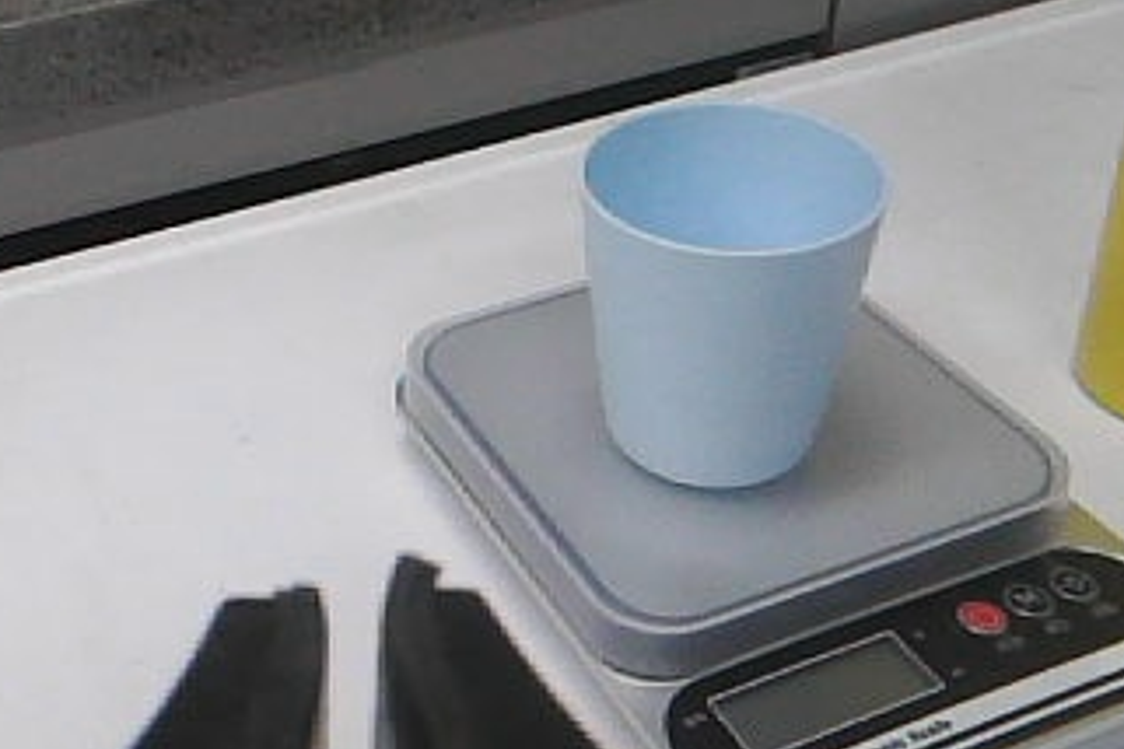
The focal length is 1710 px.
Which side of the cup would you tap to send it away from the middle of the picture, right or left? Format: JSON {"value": "left"}
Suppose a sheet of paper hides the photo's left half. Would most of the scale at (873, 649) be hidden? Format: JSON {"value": "no"}
